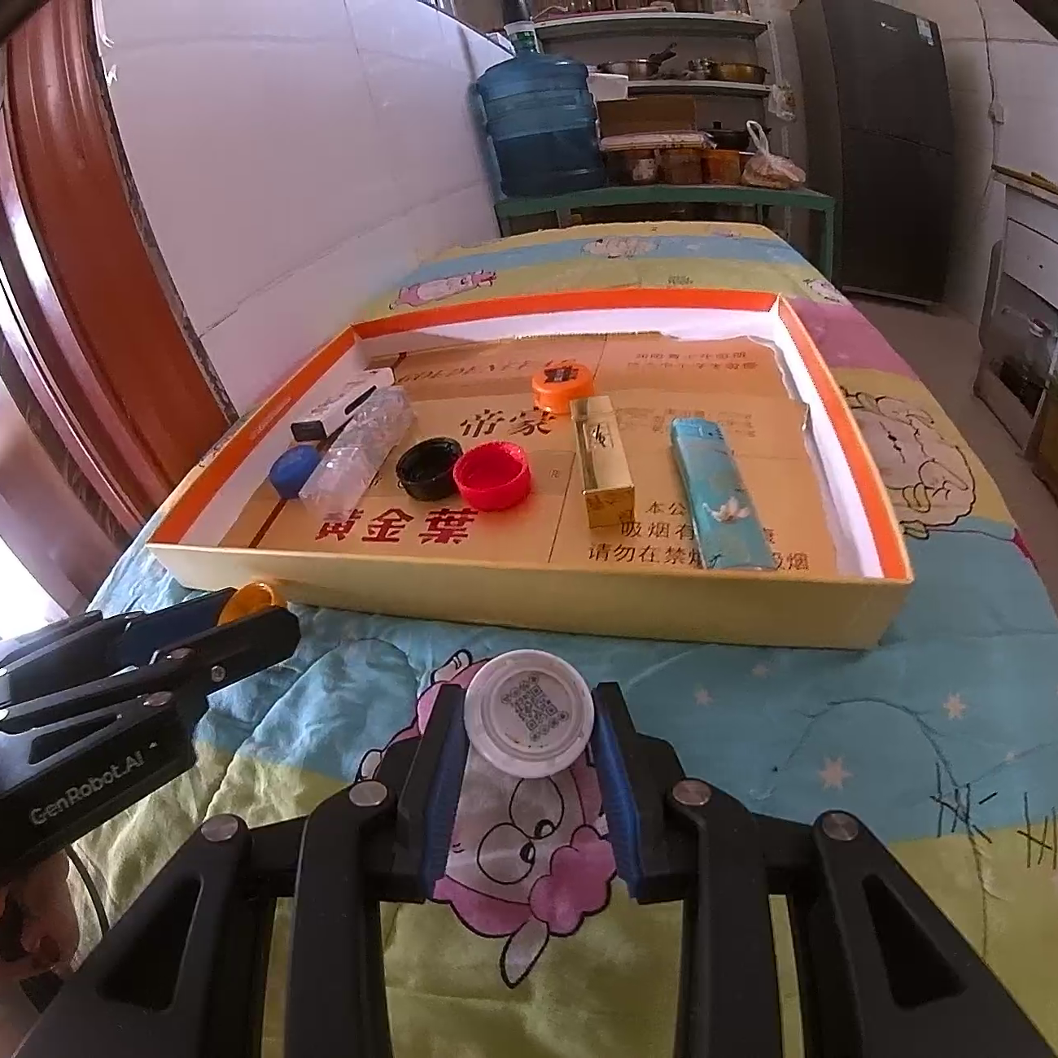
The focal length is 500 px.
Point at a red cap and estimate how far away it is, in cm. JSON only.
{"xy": [494, 475], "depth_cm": 20.9}
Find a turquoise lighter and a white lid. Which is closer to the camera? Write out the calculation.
Turquoise lighter: at (729, 534), depth ~ 15.3 cm
White lid: at (530, 714), depth ~ 11.5 cm
Depths: 11.5 < 15.3
Closer: white lid
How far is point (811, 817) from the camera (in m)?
0.103
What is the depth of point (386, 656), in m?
0.162
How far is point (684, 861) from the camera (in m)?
0.067
